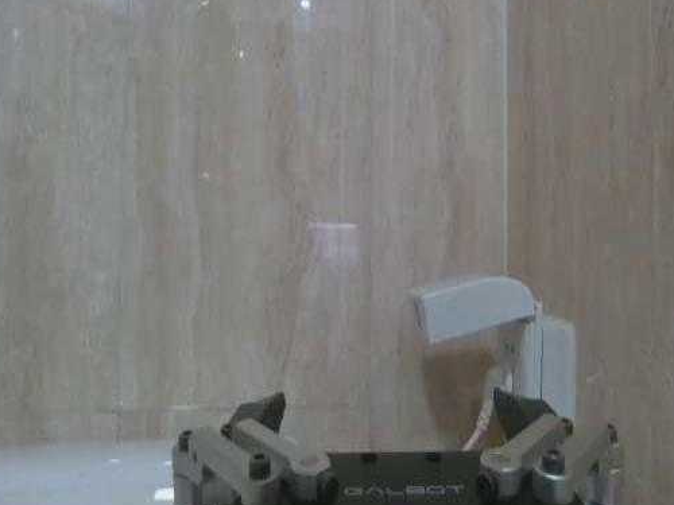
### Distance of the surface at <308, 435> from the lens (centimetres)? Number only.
46.0

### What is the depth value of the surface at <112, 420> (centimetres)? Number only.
45.5

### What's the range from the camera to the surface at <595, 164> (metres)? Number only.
0.377

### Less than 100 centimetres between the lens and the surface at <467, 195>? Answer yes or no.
Yes.

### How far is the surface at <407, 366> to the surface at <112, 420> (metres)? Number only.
0.309

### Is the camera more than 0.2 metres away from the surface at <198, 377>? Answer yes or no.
Yes.

